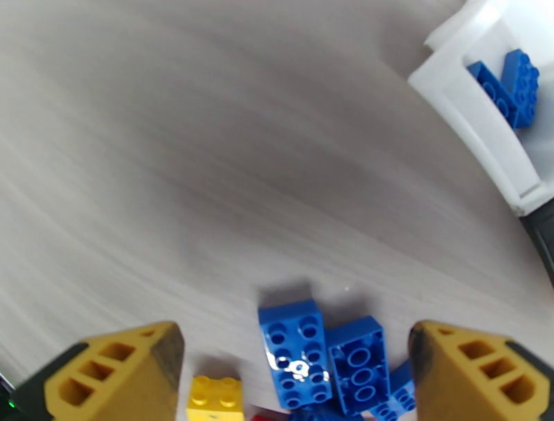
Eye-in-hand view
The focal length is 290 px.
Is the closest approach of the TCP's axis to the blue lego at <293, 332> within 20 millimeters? No
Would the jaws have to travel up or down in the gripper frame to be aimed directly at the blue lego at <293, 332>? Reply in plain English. To aim directly at the blue lego at <293, 332>, the end effector must shift, in its own frame, down.
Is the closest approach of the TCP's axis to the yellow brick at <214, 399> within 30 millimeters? No
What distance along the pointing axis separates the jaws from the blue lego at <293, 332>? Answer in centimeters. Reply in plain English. The along-axis distance from the fingertips to the blue lego at <293, 332> works out to 3.0 centimeters.
